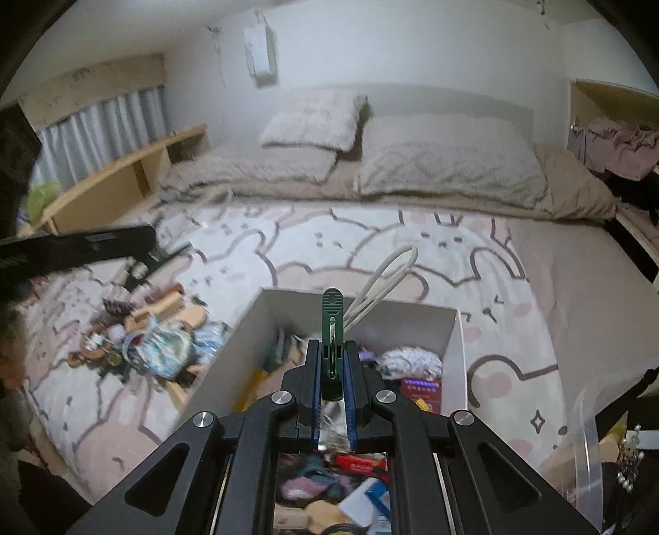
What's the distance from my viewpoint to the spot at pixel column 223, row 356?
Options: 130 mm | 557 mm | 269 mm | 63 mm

269 mm

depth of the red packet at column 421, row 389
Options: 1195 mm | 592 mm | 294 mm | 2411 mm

294 mm

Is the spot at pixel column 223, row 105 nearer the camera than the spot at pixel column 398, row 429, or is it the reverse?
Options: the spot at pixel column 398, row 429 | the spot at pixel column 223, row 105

the spot at pixel column 398, row 429

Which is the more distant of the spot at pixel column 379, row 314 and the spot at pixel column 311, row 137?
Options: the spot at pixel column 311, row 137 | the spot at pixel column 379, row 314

the spot at pixel column 311, row 137

